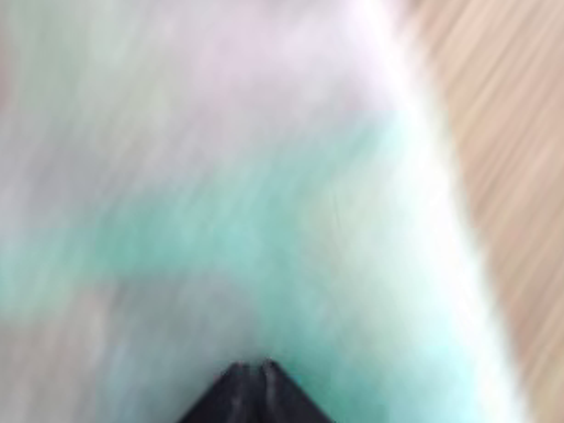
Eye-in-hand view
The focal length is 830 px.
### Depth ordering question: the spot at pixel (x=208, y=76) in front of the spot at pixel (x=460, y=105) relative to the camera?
Yes.

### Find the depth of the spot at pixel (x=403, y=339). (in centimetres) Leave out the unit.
15.3

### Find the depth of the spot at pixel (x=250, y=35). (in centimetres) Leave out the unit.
14.9

